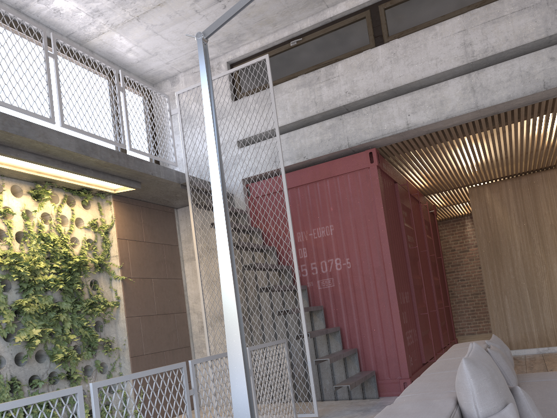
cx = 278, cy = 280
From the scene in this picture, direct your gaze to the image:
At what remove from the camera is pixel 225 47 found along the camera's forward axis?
674cm

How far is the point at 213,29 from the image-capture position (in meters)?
2.41

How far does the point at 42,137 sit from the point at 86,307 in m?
2.07

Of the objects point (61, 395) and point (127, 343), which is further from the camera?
point (127, 343)

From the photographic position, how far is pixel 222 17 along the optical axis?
7.86 feet

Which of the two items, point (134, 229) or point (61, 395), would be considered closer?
point (61, 395)

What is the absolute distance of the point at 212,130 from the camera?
93.3 inches

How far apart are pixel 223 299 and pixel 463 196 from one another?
994 cm

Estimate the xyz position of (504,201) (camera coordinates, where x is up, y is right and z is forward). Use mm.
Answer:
(1456, 4155, 8769)

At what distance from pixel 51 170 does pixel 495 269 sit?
7.51 metres

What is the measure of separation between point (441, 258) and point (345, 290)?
388cm

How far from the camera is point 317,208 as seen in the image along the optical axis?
636cm

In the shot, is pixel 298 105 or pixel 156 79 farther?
pixel 156 79

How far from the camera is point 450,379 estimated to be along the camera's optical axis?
2574 mm

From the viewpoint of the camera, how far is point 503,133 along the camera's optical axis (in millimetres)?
6309

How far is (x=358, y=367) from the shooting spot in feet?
19.5

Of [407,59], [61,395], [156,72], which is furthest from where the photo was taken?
[156,72]

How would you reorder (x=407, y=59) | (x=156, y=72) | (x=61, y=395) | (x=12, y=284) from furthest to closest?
(x=156, y=72) > (x=407, y=59) > (x=12, y=284) > (x=61, y=395)

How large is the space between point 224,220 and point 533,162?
300 inches

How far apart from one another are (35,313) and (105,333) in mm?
1023

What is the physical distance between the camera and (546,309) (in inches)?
332

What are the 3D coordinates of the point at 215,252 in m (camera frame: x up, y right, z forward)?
(0.42, -0.92, 6.95)

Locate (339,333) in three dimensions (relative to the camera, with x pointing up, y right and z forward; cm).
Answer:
(-67, 78, 607)
